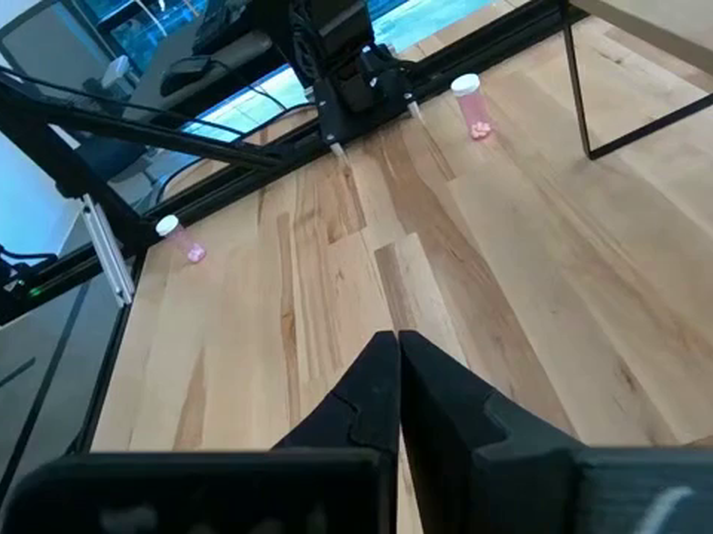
The distance from the camera to the spot at x=5, y=132 is five hundred thirty-five millimetres.
The spot at x=226, y=195 has a depth from the camera of six hundred thirty-nine millimetres.
Looking through the camera, the spot at x=254, y=153 is about six hundred twelve millimetres away.
